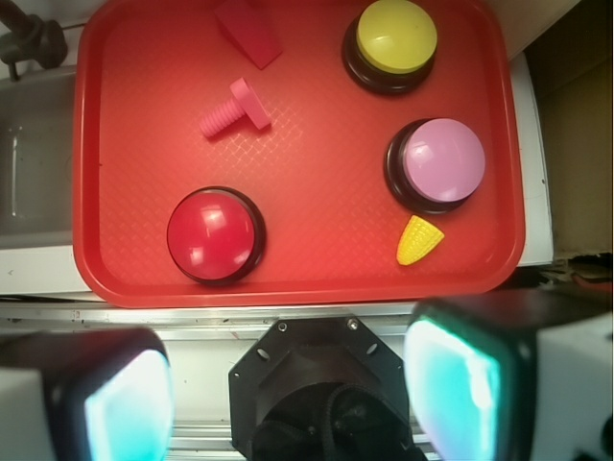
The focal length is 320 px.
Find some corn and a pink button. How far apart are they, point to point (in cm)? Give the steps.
Corn: pixel (420, 240), depth ≈ 27.0 cm
Pink button: pixel (442, 163), depth ≈ 26.1 cm
Gap in the image plane ≈ 6.6 cm
Depth gap = 27.0 − 26.1 = 0.9 cm
Straight-line distance = √(gap in the image plane² + depth gap²) = √(6.6² + 0.9²) = 6.7 cm
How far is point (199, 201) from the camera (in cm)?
25.7
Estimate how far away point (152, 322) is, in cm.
28.2
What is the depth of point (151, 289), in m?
0.28
